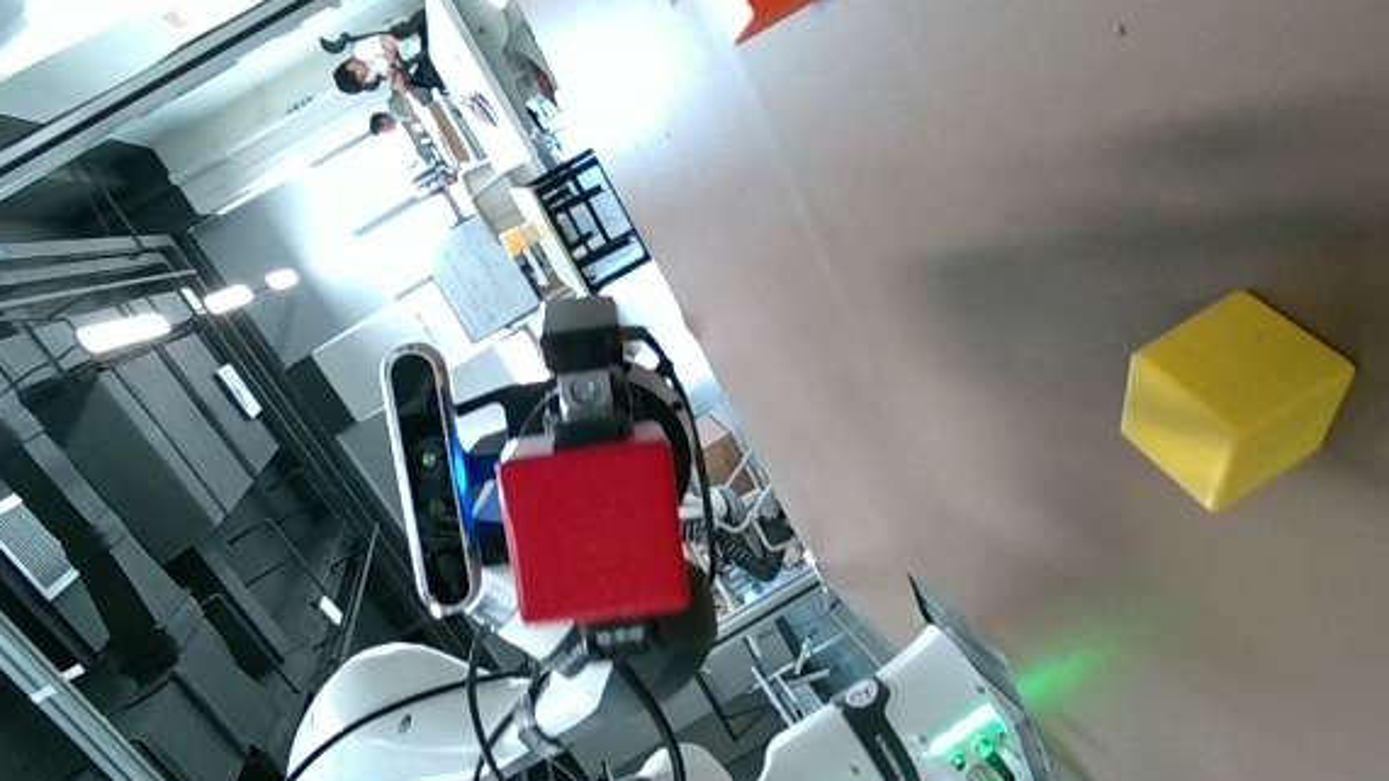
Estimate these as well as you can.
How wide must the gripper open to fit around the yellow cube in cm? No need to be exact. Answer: 7
